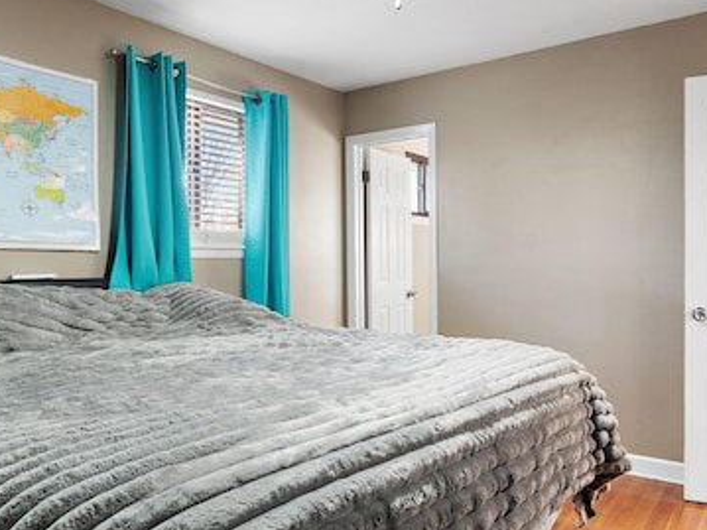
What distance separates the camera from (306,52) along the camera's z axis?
394 centimetres

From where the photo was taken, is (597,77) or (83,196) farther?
(597,77)

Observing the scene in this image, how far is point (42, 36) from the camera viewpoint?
3.00 m

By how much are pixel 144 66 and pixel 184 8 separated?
34 cm

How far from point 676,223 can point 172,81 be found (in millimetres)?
2759

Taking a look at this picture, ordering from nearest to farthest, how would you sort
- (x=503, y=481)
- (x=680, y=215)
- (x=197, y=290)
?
(x=503, y=481), (x=197, y=290), (x=680, y=215)

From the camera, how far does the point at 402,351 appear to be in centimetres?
193

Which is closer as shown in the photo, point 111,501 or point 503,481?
point 111,501

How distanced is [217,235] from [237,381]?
245cm

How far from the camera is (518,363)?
1.67 m

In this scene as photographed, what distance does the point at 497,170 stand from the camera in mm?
4082

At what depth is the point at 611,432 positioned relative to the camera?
1.97 meters

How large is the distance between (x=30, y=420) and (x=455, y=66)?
12.1 feet

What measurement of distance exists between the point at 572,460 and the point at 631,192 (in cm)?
231

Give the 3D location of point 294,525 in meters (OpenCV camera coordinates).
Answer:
(-0.07, 0.31, 0.72)

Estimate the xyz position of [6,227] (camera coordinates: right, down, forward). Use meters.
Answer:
(-1.51, -0.16, 2.80)

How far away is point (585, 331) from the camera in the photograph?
370 cm

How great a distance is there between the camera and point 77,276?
3059 millimetres

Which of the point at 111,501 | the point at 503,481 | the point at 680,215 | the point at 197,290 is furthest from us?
the point at 680,215

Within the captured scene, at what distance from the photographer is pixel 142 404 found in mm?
1179

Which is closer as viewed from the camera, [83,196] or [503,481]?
[503,481]

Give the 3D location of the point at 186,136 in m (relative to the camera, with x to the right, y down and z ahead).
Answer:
(-0.94, -0.71, 3.66)

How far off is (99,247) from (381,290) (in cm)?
221
